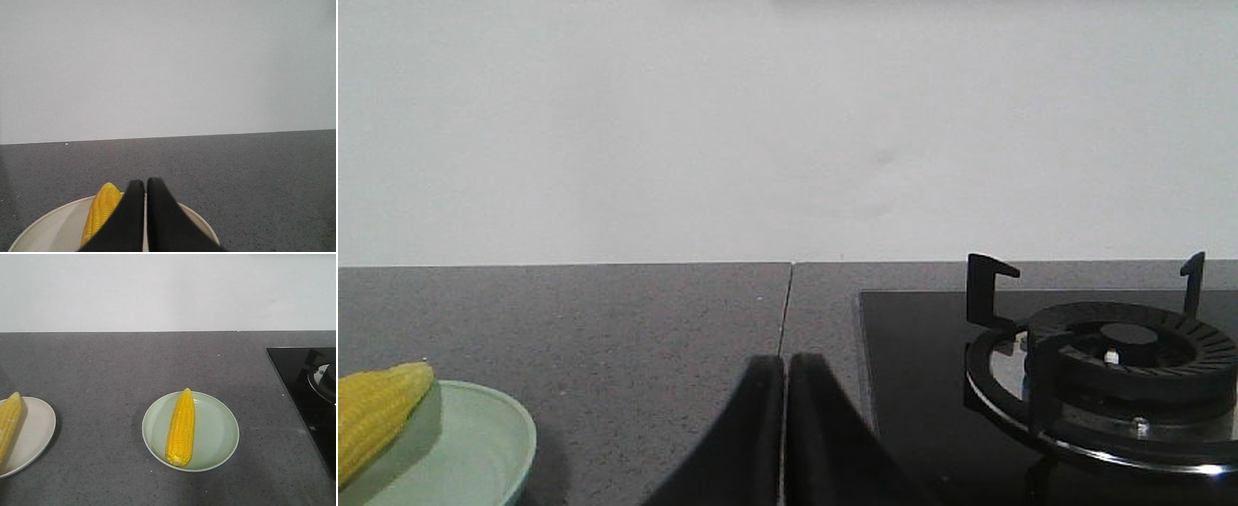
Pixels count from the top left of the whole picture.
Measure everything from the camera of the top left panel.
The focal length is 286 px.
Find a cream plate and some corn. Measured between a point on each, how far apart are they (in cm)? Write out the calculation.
Cream plate: at (35, 239), depth ~ 30.0 cm
Corn: at (100, 211), depth ~ 29.0 cm
Gap across the image ~ 7.6 cm
Depth gap = 30.0 - 29.0 = 1.0 cm
Straight-line distance = sqrt(gap across the image**2 + depth gap**2) = sqrt(7.6**2 + 1.0**2) = 7.7 cm
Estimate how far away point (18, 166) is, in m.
0.535
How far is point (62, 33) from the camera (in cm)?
61.3
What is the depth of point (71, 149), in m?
0.610
